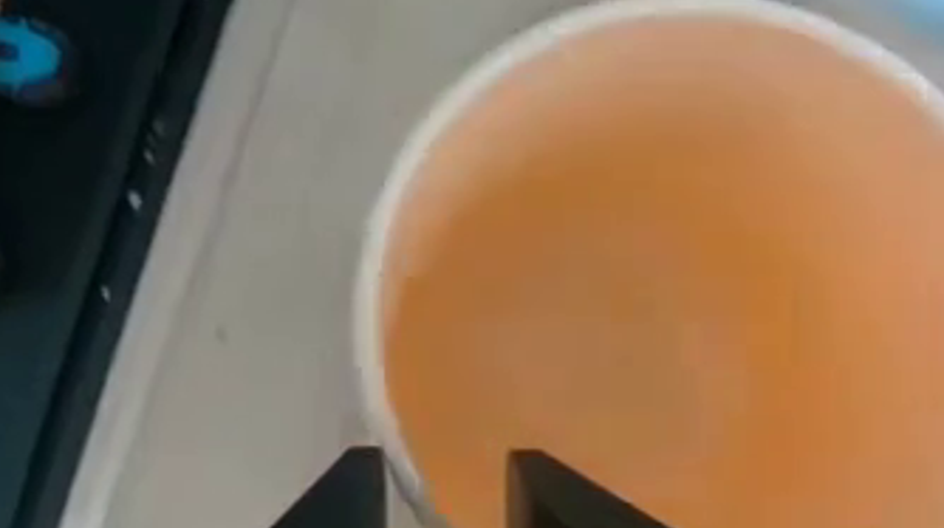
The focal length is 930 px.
forward reach from the jaw tips to the mug at column 702, row 289:
4.7 centimetres
the mug at column 702, row 289 vertical offset from gripper line, end-effector frame:
up by 0.9 centimetres
the mug at column 702, row 289 side relative to gripper (left/right):
right
